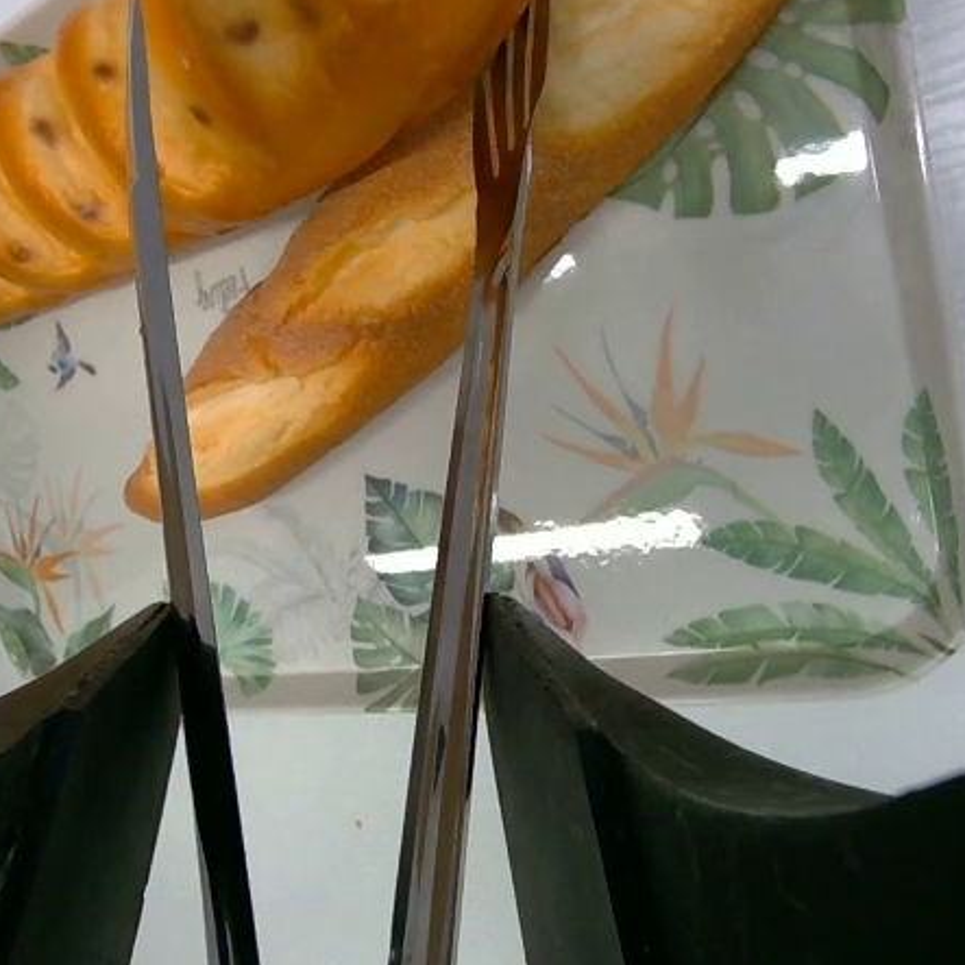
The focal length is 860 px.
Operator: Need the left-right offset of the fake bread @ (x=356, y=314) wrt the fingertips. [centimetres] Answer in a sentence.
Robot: The arm's lateral step to align the jaws with the fake bread @ (x=356, y=314) is 0.4 centimetres to the right.
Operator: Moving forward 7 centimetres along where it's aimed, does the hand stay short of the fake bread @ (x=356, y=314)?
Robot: yes
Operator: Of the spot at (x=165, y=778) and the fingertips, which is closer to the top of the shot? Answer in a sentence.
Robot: The fingertips are nearer the top of the shot than the spot at (x=165, y=778).
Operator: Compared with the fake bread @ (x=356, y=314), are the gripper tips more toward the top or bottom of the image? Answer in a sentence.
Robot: The gripper tips are closer to the bottom edge than the fake bread @ (x=356, y=314).
